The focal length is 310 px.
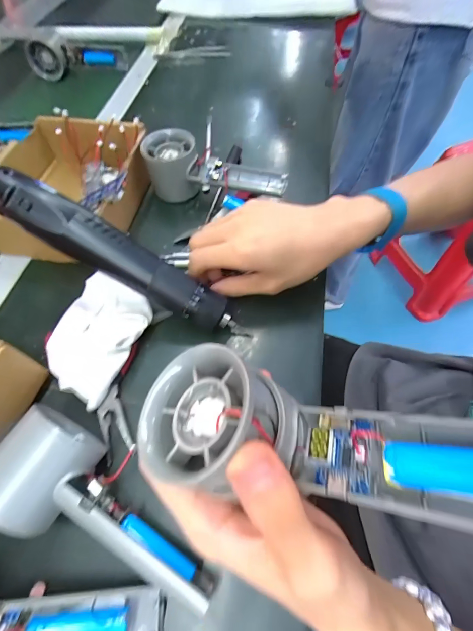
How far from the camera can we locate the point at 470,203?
1.001 feet

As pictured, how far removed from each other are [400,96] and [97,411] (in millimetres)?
662

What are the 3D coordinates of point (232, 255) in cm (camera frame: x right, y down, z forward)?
(-0.3, -4.7, 24.8)

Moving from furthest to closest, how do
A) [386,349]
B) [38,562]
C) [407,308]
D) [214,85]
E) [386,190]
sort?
[407,308] > [214,85] > [386,349] > [386,190] > [38,562]

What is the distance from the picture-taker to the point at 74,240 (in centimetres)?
24.0

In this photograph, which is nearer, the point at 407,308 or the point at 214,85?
the point at 214,85

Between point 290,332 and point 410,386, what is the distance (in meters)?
0.18

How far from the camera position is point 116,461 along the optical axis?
0.23 metres

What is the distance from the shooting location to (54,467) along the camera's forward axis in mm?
186

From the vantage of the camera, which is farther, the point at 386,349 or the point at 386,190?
the point at 386,349

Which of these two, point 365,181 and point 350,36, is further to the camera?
point 350,36

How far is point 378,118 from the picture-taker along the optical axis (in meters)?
0.59

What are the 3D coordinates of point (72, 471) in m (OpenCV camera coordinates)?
(-0.100, 0.095, 0.191)

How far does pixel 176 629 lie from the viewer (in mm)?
186

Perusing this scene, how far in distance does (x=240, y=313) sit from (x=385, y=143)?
0.56 m

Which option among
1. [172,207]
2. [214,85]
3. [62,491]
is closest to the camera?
[62,491]

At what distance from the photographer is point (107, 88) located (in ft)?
1.93

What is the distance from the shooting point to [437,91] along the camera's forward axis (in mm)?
541

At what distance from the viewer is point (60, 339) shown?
264mm

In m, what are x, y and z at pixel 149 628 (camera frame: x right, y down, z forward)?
(-0.050, 0.181, 0.182)

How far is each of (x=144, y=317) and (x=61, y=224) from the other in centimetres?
9.3

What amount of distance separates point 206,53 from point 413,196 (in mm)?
496

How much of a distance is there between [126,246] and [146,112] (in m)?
0.37
